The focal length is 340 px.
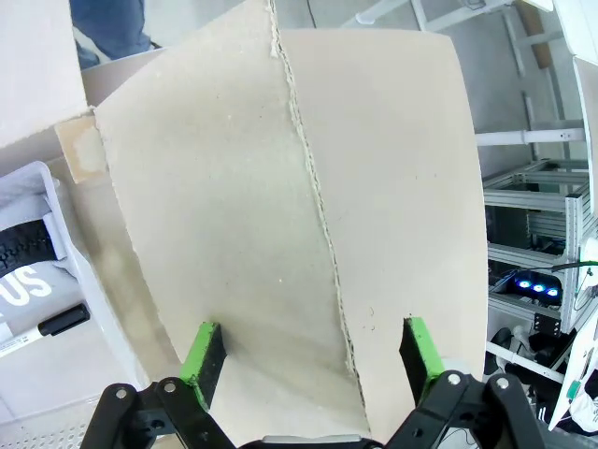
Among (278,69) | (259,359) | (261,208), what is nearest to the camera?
(278,69)

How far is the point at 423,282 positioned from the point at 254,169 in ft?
1.154

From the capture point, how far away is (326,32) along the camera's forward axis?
304 millimetres

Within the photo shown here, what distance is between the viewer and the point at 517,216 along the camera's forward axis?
1513mm

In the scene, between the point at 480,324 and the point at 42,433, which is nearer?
the point at 42,433

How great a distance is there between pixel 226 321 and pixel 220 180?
0.195ft

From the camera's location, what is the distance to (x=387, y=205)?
36.0 centimetres

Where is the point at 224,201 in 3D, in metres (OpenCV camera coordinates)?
(-0.027, -0.010, 0.112)

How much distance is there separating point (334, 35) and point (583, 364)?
1.716 m

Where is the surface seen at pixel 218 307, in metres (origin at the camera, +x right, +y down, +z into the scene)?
(-0.035, 0.031, 0.135)

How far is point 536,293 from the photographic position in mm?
1679

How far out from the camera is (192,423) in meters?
0.078

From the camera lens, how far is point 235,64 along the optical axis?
0.304 ft

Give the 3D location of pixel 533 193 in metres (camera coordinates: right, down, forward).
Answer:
(0.945, -0.158, 1.162)

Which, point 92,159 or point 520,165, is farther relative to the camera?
point 520,165

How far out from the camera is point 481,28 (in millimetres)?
1574

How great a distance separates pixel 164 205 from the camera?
0.442 feet

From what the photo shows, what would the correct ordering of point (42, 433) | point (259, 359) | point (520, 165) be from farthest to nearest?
point (520, 165), point (42, 433), point (259, 359)

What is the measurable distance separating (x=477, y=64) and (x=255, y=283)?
2010 mm

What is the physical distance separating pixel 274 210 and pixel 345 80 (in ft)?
0.860

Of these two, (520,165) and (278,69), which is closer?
(278,69)

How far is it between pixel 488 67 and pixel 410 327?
2066 mm

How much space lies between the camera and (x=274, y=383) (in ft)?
0.432
